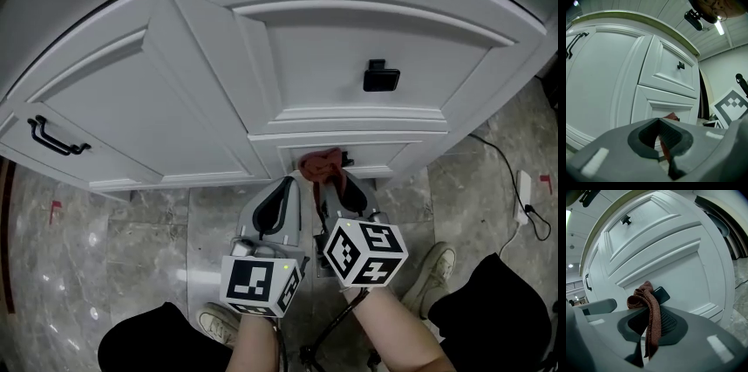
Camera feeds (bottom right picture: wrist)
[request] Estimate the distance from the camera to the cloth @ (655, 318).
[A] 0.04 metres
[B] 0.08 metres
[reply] [B]
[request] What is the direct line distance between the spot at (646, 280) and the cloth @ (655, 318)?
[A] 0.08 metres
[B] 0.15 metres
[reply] [A]
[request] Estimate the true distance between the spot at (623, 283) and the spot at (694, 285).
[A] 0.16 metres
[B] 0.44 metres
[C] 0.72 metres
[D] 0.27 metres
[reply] [A]
